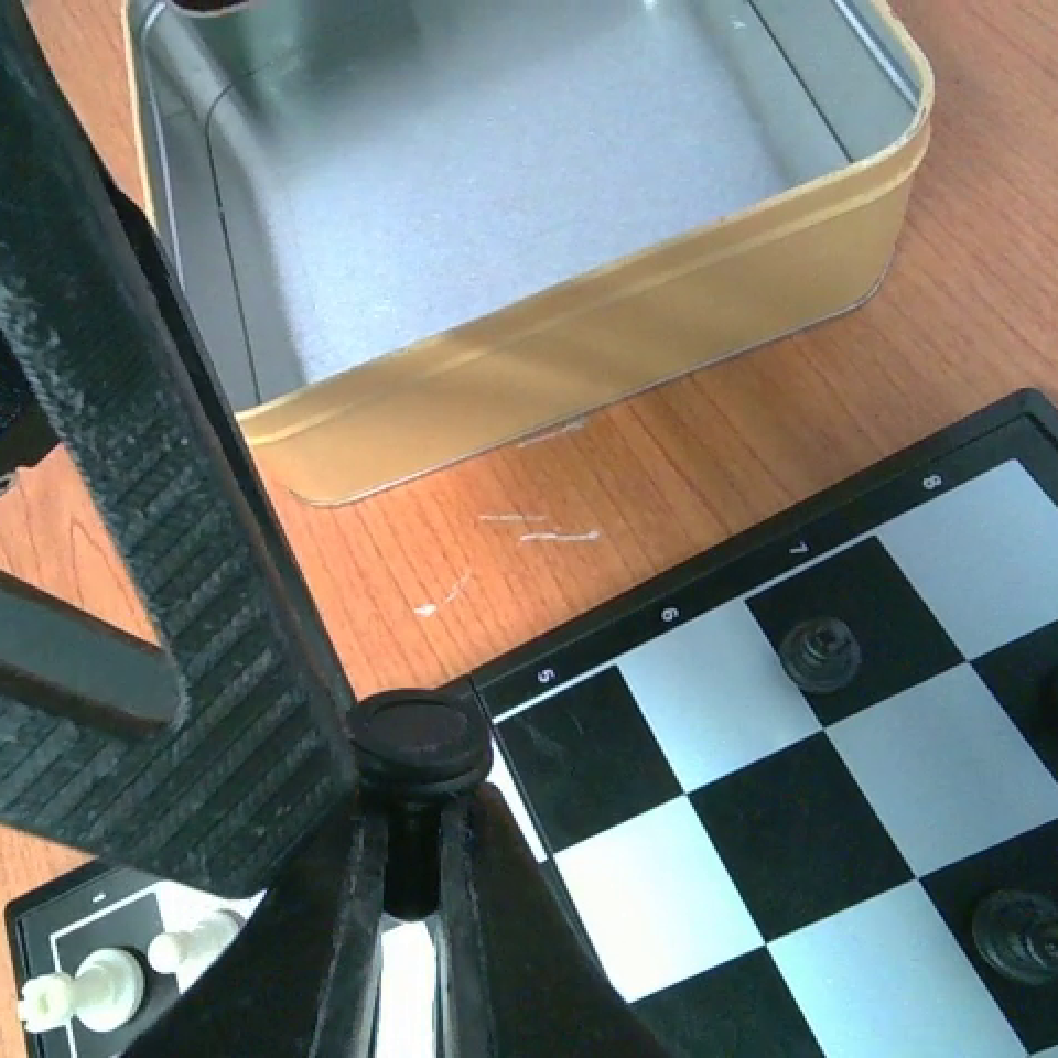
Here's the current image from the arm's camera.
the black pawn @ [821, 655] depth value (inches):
7.0
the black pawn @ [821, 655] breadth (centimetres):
1.5
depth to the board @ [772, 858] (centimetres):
17.4
